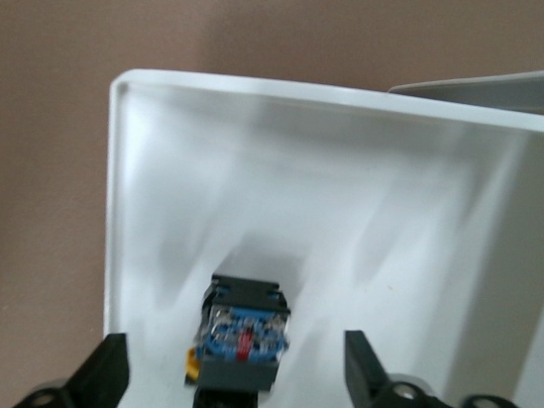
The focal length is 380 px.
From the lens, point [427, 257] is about 18 cm away.
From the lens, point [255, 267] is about 18 cm away.
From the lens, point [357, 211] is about 17 cm away.
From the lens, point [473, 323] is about 18 cm away.
